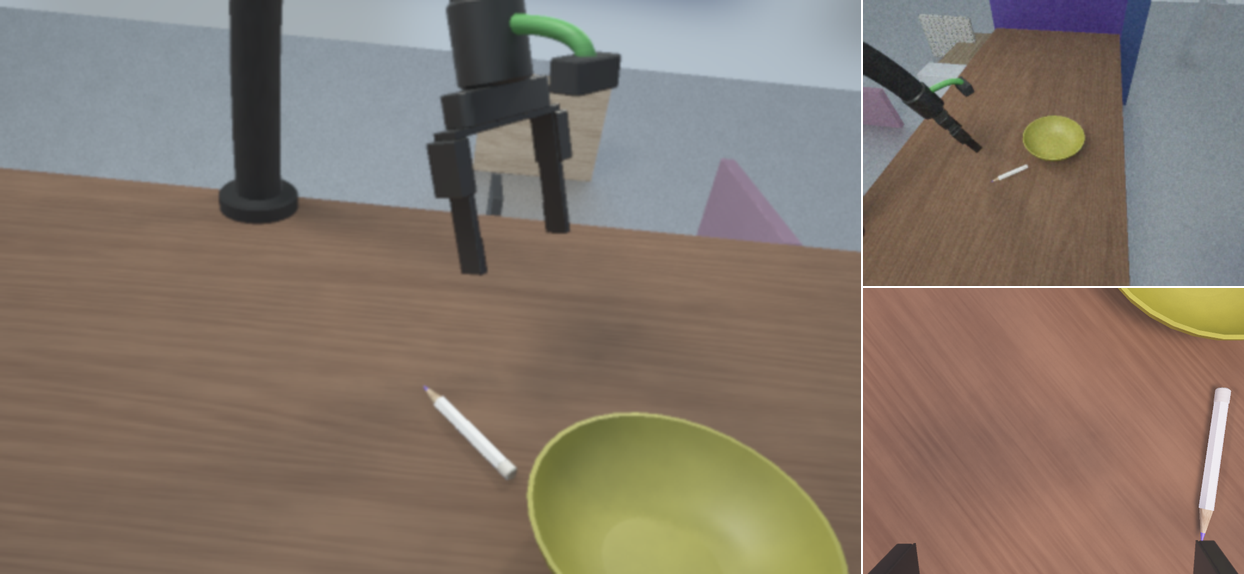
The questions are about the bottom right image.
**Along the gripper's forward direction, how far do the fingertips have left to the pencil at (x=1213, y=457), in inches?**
4.2

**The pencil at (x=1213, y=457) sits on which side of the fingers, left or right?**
right

